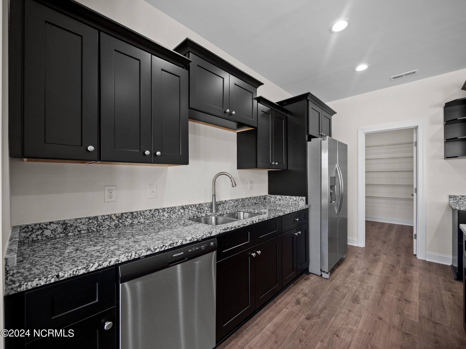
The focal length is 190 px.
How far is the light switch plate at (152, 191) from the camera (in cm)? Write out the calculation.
Edges: (152, 184), (152, 198)
True size ≈ 12.6 cm
Size in the image = 198 - 184 = 14 px
Depth = focal length × true size / size in the image = 190 × 12.6 / 14 = 171.0 cm
